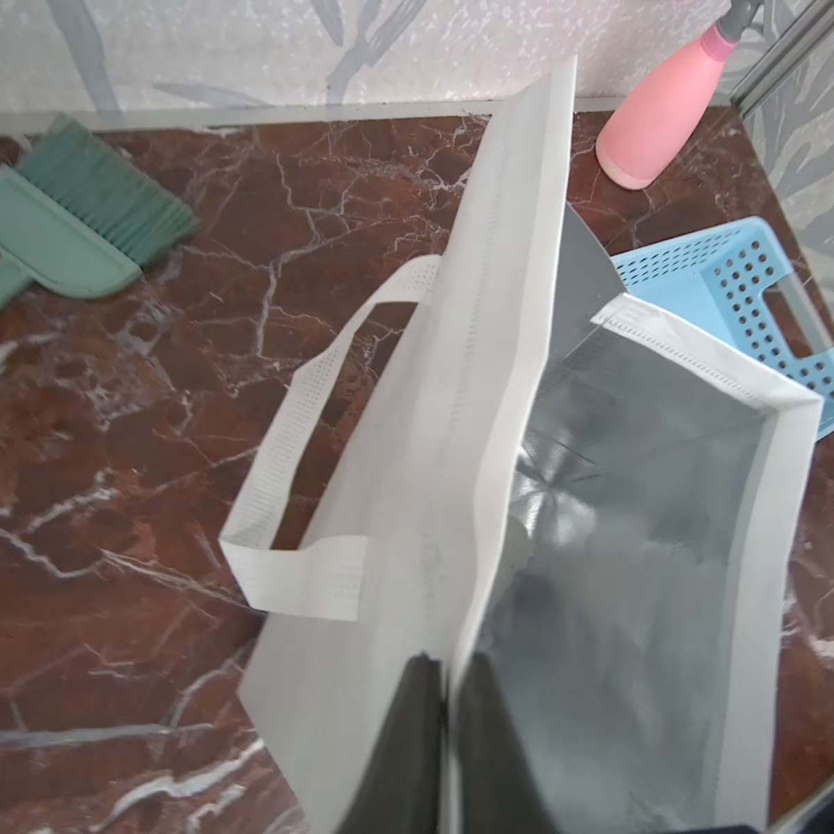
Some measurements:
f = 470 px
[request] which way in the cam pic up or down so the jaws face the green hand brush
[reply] up
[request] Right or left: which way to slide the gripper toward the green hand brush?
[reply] left
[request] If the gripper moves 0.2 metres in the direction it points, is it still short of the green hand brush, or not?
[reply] Yes
